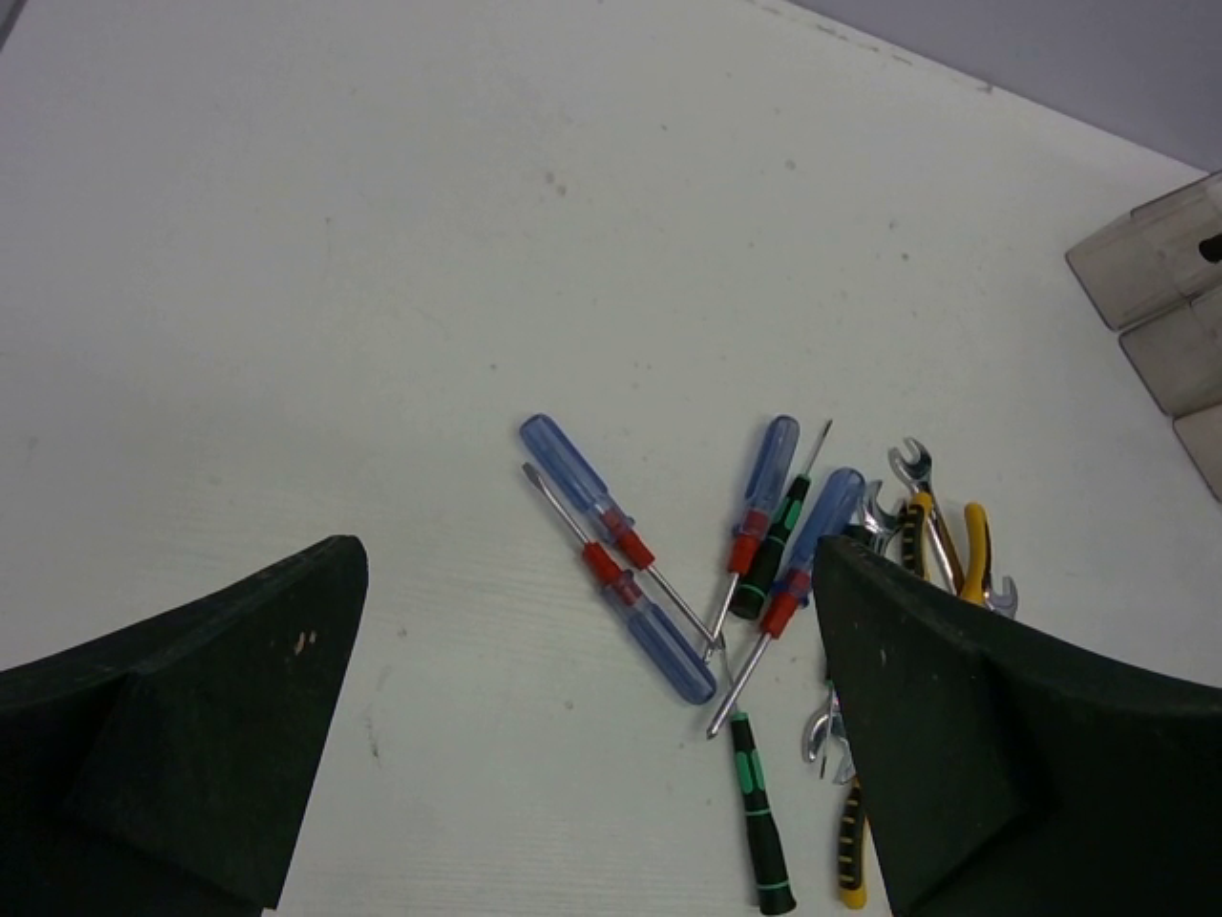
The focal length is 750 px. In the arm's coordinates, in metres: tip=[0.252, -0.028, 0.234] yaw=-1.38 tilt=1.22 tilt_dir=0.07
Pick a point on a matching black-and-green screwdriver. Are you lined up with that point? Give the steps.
Matching black-and-green screwdriver: at (749, 600)
Spot straight below the gripper: (456, 647)
Error right in the picture ≈ 0.157 m
Error up in the picture ≈ 0.028 m
Picture right, in the arm's axes = (cos(yaw), sin(yaw)) = (cos(-1.38), sin(-1.38)) = (0.190, -0.982)
Picture up, in the arm's axes = (-sin(yaw), cos(yaw)) = (0.982, 0.190)
Move = error right · picture right + error up · picture up = 0.157 · (0.190, -0.982) + 0.028 · (0.982, 0.190) = (0.057, -0.149) m
New position = tip + move = (0.252, -0.028) + (0.057, -0.149) = (0.309, -0.177) m
Length of the move = √(0.057² + (-0.149)²) = 0.160 m
Lined up (within 0.02 m)? 0.160 ≥ 0.02, so no
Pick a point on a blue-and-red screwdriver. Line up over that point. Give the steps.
Blue-and-red screwdriver: at (652, 629)
Spot straight below the gripper: (456, 647)
Error right in the picture ≈ 0.099 m
Error up in the picture ≈ 0.010 m
Picture right, in the arm's axes = (cos(yaw), sin(yaw)) = (cos(-1.38), sin(-1.38)) = (0.190, -0.982)
Picture up, in the arm's axes = (-sin(yaw), cos(yaw)) = (0.982, 0.190)
Move = error right · picture right + error up · picture up = 0.099 · (0.190, -0.982) + 0.010 · (0.982, 0.190) = (0.029, -0.095) m
New position = tip + move = (0.252, -0.028) + (0.029, -0.095) = (0.281, -0.123) m
Length of the move = √(0.029² + (-0.095)²) = 0.099 m
Lined up before the move (within 0.02 m)? 0.099 ≥ 0.02, so no
